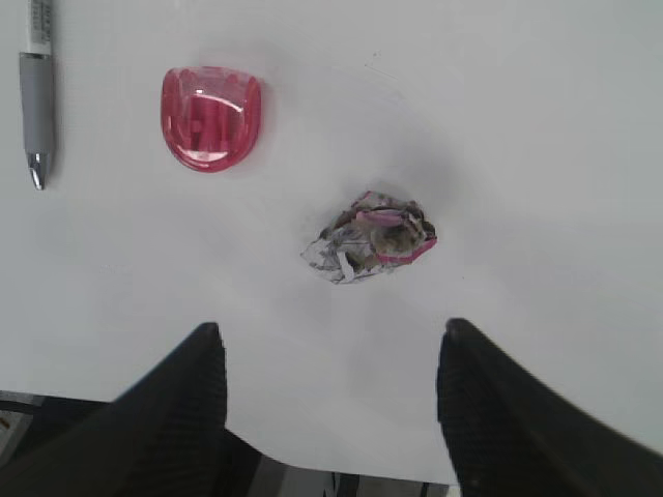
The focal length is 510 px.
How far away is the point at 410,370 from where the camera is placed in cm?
23.3

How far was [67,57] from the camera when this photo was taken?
214 millimetres

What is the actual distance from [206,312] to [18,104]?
0.121 m

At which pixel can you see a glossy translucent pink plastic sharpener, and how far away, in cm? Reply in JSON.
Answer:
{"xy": [209, 116], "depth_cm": 19.7}

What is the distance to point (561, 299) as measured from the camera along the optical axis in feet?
0.722

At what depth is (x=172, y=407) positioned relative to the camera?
0.084m

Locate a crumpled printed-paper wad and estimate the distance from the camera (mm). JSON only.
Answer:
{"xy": [370, 236], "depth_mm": 198}

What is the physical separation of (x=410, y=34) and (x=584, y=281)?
12.6 centimetres

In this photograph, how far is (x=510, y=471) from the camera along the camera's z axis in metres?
0.079

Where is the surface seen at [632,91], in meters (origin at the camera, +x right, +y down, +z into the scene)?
(0.116, -0.053, 0.199)

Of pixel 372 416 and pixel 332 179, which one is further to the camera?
pixel 372 416

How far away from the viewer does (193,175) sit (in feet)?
0.726

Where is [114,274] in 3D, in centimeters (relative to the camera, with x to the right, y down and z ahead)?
(-10.0, 2.1, 23.5)

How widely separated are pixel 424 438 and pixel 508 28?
183 mm

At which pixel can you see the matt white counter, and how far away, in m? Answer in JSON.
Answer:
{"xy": [539, 124], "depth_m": 0.205}

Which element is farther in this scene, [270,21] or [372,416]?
[372,416]

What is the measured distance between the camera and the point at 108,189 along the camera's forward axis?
22.5cm

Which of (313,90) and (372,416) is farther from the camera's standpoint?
(372,416)

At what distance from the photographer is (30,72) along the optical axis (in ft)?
0.679
